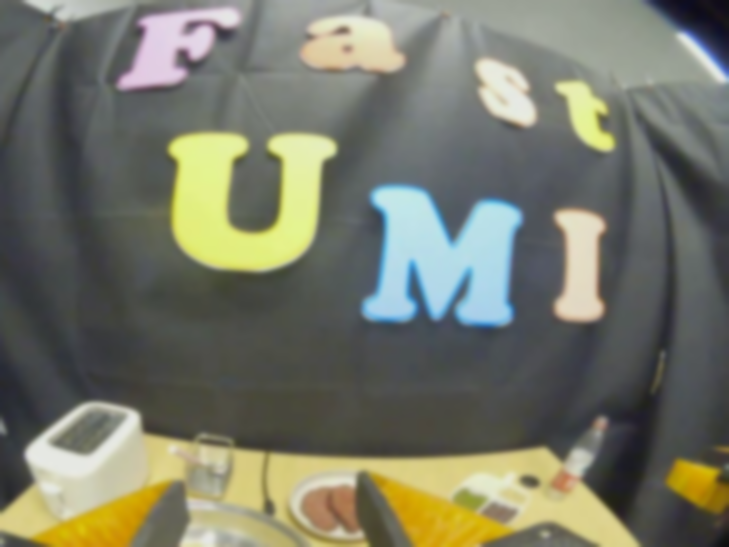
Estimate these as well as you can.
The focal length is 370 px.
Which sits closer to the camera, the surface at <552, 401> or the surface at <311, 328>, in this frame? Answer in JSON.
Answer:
{"answer": "surface at <311, 328>"}
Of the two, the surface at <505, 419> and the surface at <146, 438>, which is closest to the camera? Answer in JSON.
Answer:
{"answer": "surface at <146, 438>"}
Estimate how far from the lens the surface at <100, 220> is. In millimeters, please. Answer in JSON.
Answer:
{"answer_mm": 592}
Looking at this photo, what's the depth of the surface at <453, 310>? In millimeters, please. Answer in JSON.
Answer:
{"answer_mm": 778}
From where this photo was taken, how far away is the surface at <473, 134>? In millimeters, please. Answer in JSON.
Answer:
{"answer_mm": 773}
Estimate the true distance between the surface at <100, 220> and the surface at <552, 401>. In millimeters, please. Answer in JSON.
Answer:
{"answer_mm": 1251}
